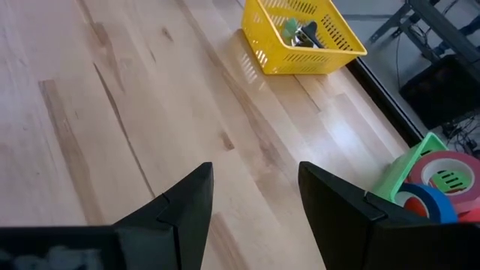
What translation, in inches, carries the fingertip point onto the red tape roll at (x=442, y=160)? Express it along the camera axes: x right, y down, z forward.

8.5, 0.4, 6.2

